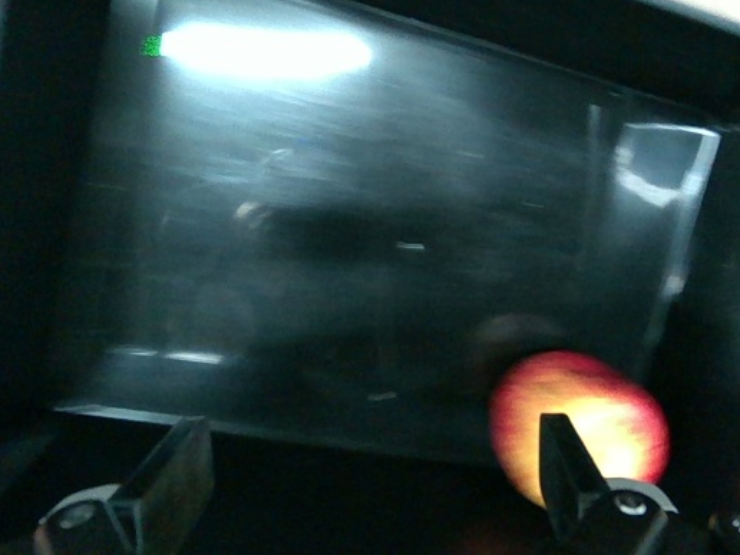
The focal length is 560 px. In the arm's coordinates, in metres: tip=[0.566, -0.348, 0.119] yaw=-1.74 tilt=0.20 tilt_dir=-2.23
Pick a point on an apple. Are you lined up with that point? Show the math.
Apple: at (620, 422)
Going straight down, the gripper lands at: (351, 298)
Offset right in the image ≈ 0.115 m
Offset up in the image ≈ -0.047 m
Image right, in the arm's axes = (cos(yaw), sin(yaw)) = (cos(-1.74), sin(-1.74)) = (-0.168, -0.986)
Image up, in the arm's axes = (-sin(yaw), cos(yaw)) = (0.986, -0.168)
Move = offset right × image right + offset up × image up = 0.115 × (-0.168, -0.986) + (-0.047) × (0.986, -0.168) = (-0.066, -0.105) m
New position = tip + move = (0.566, -0.348) + (-0.066, -0.105) = (0.500, -0.453) m
Distance to move = √((-0.066)² + (-0.105)²) = 0.124 m
Lined up (within 0.02 m)? 0.124 ≥ 0.02, so no
